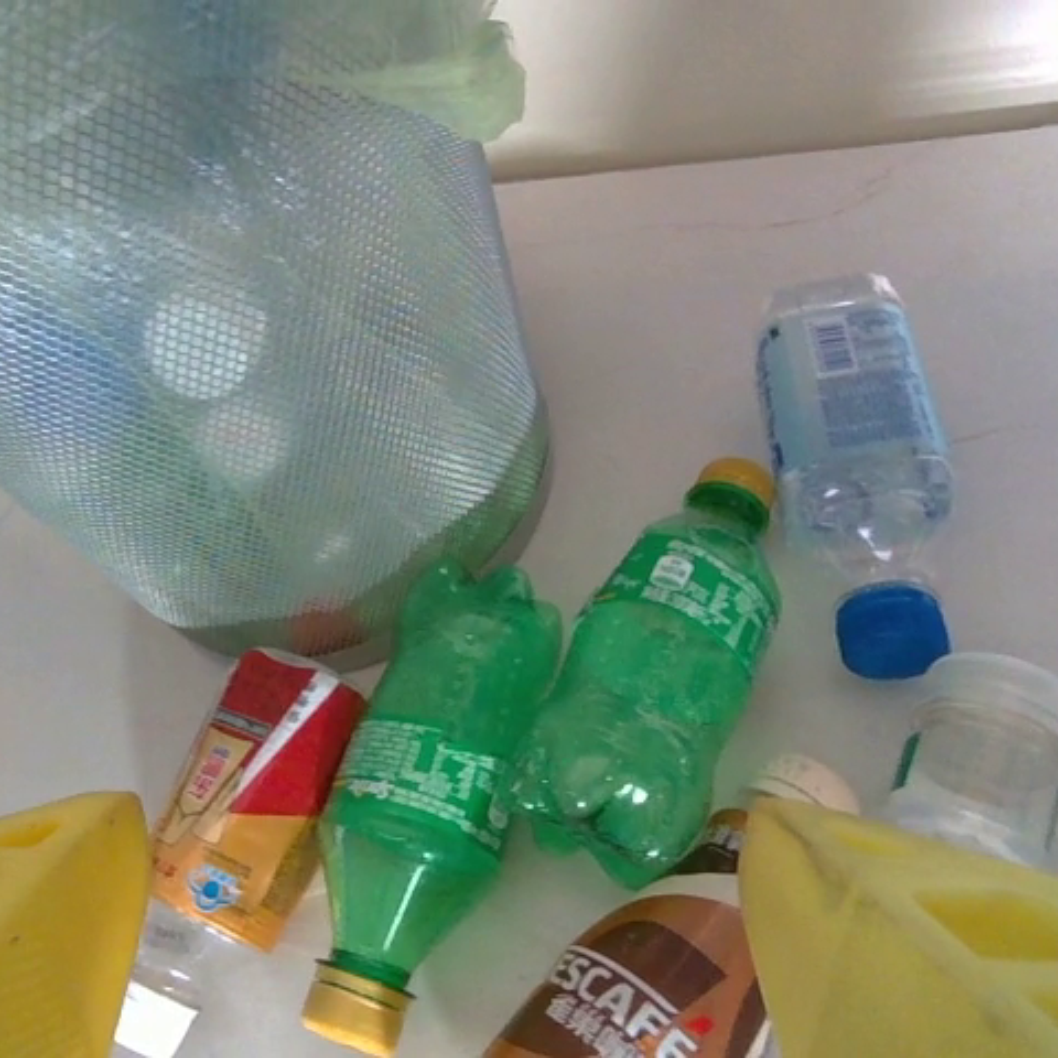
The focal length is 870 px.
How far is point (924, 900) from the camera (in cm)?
7.0
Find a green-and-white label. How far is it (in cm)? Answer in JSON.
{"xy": [406, 765], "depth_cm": 27.1}
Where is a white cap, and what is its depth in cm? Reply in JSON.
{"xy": [787, 776], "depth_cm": 25.8}
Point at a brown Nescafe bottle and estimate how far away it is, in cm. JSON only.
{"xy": [655, 981], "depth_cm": 21.7}
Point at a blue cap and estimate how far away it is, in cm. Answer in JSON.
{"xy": [891, 629], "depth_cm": 27.2}
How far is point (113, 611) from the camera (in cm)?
44.3
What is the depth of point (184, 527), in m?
0.29
